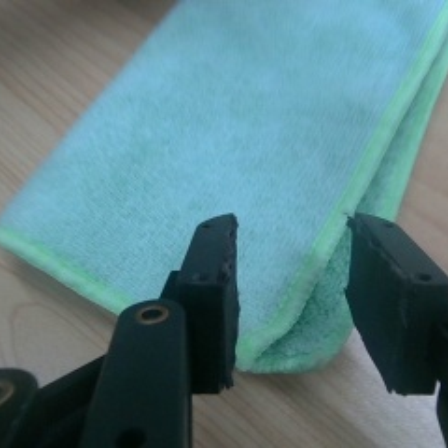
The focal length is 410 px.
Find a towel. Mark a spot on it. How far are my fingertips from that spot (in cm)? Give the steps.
Where the fingertips would meet: pixel (290, 247), depth ≈ 11.2 cm
Towel: pixel (254, 122), depth ≈ 17.0 cm
Ahead = object depth - fingertip depth = 17.0 - 11.2 = 5.8 cm
Right of the fingertips ≈ -1.0 cm
Down from the fingertips ≈ -4.9 cm
Distance = √(ahead² + right² + down²) = √(5.8² + (-1.0)² + (-4.9)²) = 7.7 cm
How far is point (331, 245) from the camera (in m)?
0.129
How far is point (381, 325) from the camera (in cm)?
8.2
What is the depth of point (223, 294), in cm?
7.2
